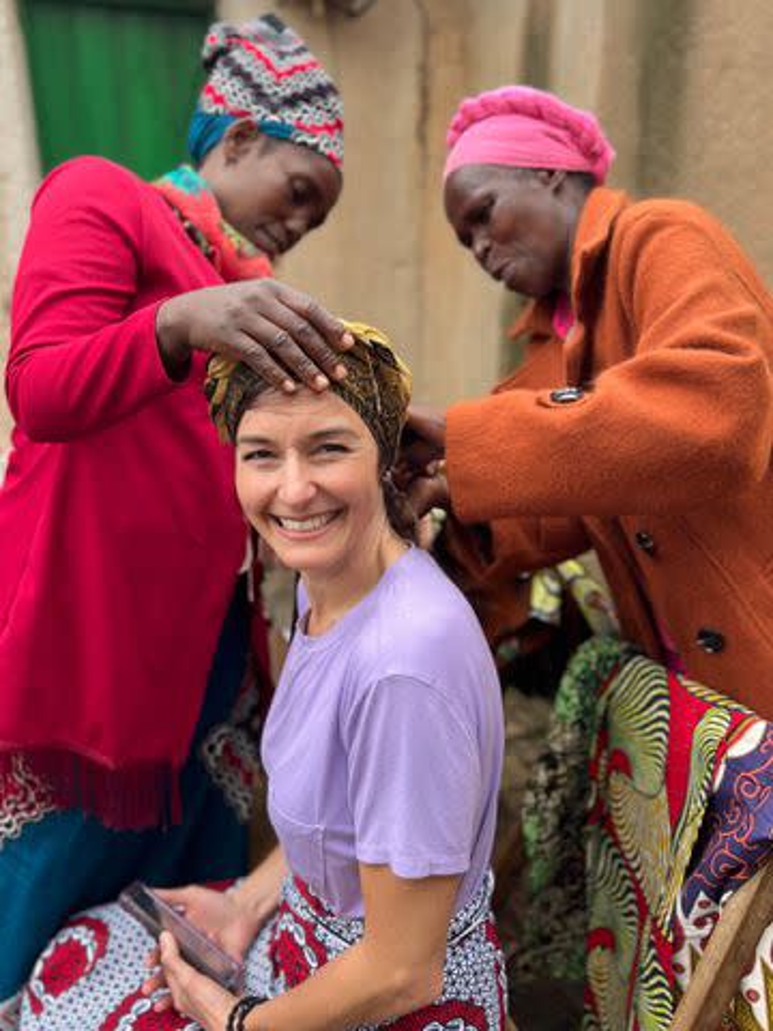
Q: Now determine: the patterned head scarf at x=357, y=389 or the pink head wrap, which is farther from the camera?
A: The pink head wrap
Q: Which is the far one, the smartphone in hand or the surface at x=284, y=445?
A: The smartphone in hand
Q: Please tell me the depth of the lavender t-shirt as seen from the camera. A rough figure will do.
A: Roughly 105 centimetres
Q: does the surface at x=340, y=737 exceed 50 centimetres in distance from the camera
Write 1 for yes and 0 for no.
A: 1
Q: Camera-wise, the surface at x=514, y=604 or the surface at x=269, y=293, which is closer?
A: The surface at x=269, y=293
